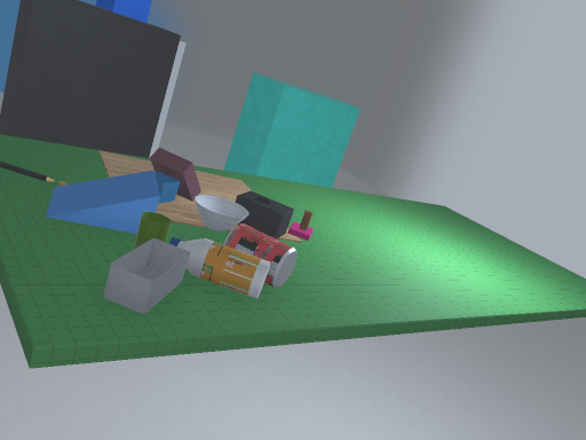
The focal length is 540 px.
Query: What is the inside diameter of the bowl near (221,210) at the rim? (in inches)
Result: Approx. 4.3 inches
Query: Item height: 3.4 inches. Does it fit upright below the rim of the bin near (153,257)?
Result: No
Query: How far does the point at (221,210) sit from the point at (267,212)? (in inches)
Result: Approx. 3.8 inches
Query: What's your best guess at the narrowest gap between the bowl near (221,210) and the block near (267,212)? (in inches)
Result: Approx. 0.4 inches
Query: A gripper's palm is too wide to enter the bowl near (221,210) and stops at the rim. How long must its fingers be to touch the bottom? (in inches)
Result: Approx. 1.6 inches
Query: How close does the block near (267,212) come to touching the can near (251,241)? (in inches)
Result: Approx. 6.2 inches
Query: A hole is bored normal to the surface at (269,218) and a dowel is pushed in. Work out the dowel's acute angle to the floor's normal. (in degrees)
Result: Approx. 90°
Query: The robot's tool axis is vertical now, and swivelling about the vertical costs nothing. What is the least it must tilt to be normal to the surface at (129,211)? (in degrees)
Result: Approx. 90°
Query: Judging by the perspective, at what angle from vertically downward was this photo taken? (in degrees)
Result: Approx. 74°
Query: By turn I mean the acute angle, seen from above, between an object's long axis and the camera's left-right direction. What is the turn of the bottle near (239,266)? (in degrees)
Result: Approx. 8°
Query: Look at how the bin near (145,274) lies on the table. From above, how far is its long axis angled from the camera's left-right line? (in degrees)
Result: Approx. 79°
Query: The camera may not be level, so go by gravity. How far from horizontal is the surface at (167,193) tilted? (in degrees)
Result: Approx. 89°
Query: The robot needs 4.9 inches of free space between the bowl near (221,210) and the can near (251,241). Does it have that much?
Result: No
